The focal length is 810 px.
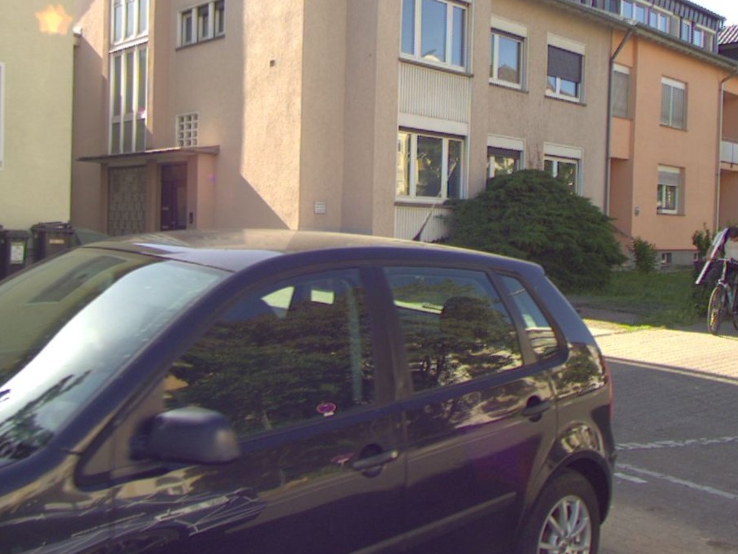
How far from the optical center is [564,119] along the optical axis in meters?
24.6

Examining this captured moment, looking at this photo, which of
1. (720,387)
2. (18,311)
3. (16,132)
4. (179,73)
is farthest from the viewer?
(179,73)

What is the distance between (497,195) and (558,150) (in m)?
6.07

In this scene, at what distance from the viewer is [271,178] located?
1787 cm

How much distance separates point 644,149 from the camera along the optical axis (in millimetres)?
28060

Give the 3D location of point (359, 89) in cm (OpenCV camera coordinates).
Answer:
(-24, -398, 1769)

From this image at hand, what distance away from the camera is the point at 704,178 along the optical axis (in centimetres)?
3153

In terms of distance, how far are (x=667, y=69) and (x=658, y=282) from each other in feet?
36.6

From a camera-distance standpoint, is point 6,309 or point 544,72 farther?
point 544,72

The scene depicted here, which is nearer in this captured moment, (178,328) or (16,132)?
(178,328)

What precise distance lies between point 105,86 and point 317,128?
8.25 meters

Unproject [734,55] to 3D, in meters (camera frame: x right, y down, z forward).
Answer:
(13.36, -7.89, 31.09)

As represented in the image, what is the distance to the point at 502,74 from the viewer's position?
78.4 ft

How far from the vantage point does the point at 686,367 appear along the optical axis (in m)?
9.26

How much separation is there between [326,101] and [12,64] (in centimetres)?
701

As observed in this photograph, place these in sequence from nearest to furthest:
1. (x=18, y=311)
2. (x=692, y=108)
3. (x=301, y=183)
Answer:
(x=18, y=311) < (x=301, y=183) < (x=692, y=108)

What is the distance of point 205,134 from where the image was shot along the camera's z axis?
773 inches

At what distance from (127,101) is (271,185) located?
21.2 ft

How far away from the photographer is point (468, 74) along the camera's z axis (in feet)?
64.3

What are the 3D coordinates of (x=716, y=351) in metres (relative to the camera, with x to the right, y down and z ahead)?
(4.21, 0.86, 10.43)

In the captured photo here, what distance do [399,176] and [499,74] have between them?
152 inches

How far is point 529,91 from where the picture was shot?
2314 centimetres

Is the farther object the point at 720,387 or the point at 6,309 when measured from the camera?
the point at 720,387
